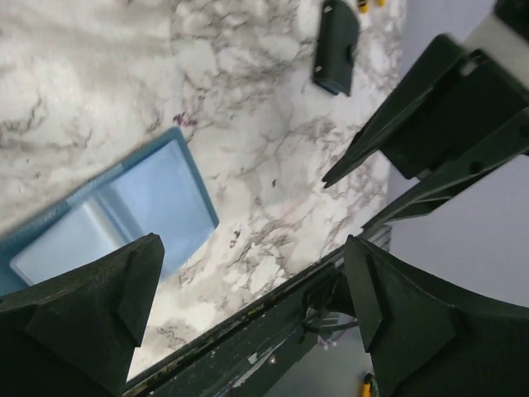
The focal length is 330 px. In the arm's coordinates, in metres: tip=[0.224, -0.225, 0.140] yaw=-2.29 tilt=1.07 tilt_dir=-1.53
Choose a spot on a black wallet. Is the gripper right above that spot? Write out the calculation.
Black wallet: pixel (339, 26)
Spot straight below the gripper: (109, 204)
Error right in the picture ~ 0.302 m
Error up in the picture ~ 0.177 m
Picture right, in the arm's axes = (cos(yaw), sin(yaw)) = (cos(-2.29), sin(-2.29)) = (-0.659, -0.752)
Picture up, in the arm's axes = (-sin(yaw), cos(yaw)) = (0.752, -0.659)
Move = error right * picture right + error up * picture up = 0.302 * (-0.659, -0.752) + 0.177 * (0.752, -0.659) = (-0.066, -0.344) m
New position = tip + move = (0.224, -0.225) + (-0.066, -0.344) = (0.158, -0.569) m
Distance to move = sqrt((-0.066)**2 + (-0.344)**2) = 0.350 m
Lined up (within 0.02 m)? 0.350 >= 0.02, so no
